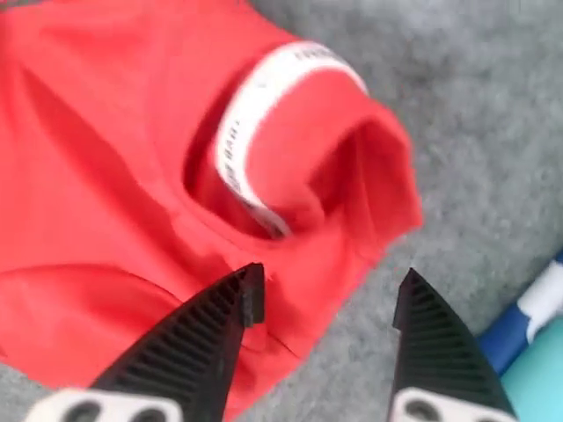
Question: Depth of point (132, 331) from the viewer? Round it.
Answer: Roughly 16 cm.

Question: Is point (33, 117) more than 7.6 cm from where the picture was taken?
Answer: Yep.

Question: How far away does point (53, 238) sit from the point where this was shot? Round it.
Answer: 15 cm.

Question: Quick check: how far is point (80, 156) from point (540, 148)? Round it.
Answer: Just about 15 cm.

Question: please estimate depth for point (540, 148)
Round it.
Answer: Approximately 13 cm.

